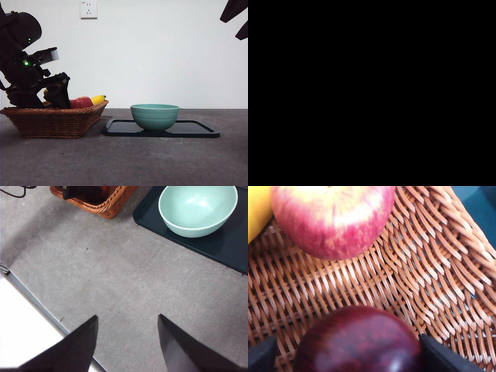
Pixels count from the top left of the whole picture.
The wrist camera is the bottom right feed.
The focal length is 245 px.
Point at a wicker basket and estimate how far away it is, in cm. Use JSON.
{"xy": [453, 277], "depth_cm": 14.7}
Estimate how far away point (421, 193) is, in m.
0.150
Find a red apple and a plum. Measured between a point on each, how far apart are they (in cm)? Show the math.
Red apple: pixel (334, 202), depth ≈ 11.6 cm
Plum: pixel (358, 364), depth ≈ 10.0 cm
Offset in the image plane ≈ 7.3 cm
Depth offset = 11.6 - 10.0 = 1.6 cm
Distance = √(offset in the image plane² + depth offset²) = √(7.3² + 1.6²) = 7.5 cm
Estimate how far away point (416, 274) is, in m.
0.165
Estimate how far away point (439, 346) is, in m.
0.106
